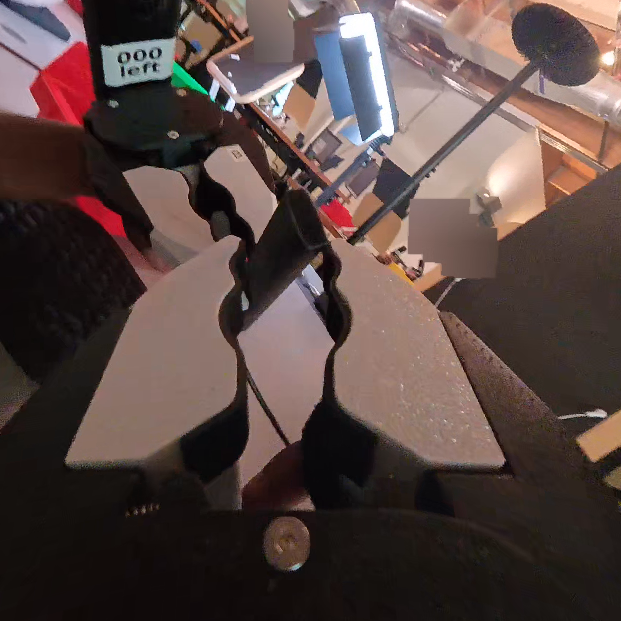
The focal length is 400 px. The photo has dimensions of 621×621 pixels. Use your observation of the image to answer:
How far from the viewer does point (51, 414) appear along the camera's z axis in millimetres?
69

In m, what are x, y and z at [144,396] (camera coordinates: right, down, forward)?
(-0.031, 0.015, 0.074)

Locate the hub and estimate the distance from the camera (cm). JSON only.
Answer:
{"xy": [286, 250], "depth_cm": 12.2}

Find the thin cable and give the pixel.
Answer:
[263,404]

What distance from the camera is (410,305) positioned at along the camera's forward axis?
3.88 inches

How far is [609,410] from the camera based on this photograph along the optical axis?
565 millimetres

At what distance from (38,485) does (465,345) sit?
8.1 centimetres

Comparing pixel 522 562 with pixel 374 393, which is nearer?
pixel 522 562

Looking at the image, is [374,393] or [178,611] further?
[374,393]

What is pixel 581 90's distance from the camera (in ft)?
10.034

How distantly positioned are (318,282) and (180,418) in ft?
2.840

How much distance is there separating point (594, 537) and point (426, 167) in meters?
1.909

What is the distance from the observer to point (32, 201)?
29.8cm

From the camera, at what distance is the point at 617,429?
0.558 meters

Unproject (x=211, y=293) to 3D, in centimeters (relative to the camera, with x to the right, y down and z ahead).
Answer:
(-2.5, -0.5, 9.8)

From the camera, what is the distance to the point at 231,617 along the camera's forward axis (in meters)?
0.047

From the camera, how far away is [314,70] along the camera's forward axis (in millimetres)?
2681

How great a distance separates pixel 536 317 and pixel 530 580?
658 mm
